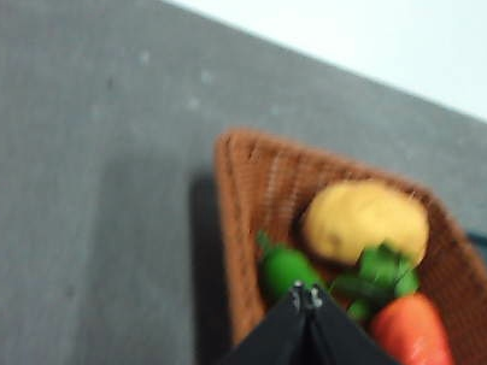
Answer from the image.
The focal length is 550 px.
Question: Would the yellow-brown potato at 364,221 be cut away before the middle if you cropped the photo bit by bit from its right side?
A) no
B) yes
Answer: B) yes

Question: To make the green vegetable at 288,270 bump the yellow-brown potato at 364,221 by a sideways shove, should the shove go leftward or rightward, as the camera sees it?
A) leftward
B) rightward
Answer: B) rightward

